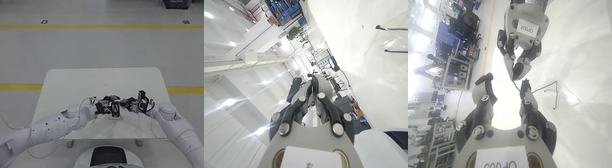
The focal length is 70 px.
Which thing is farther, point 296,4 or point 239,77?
point 239,77

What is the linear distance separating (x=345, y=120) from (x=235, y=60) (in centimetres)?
637.9

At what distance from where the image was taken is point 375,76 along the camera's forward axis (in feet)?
0.80

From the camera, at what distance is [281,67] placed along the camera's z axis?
7323 millimetres

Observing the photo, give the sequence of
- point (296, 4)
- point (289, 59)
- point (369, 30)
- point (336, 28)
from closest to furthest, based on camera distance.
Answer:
point (369, 30), point (336, 28), point (296, 4), point (289, 59)

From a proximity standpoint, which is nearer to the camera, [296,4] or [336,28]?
[336,28]

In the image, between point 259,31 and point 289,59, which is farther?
point 289,59

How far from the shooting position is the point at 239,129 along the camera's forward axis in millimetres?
4370

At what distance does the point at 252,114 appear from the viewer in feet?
15.32

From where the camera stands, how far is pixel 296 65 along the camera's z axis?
7.33 metres

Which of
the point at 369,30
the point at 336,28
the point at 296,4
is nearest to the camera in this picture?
the point at 369,30

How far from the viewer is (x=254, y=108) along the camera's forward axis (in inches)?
178.87

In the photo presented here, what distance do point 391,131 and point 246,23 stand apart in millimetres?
7620

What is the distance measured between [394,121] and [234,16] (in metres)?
8.51

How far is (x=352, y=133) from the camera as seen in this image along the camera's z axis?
0.195 feet

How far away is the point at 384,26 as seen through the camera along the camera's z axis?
12.6cm

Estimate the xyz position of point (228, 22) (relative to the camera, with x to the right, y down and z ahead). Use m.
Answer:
(-4.341, -3.505, 4.142)

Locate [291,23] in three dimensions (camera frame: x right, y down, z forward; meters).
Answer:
(-0.823, -3.475, 3.908)

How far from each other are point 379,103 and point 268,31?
5983mm

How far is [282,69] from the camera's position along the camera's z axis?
7.33m

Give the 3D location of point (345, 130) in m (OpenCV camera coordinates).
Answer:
(0.034, 0.039, 0.061)

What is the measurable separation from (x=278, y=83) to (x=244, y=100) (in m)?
2.25

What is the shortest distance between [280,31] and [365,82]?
4965mm
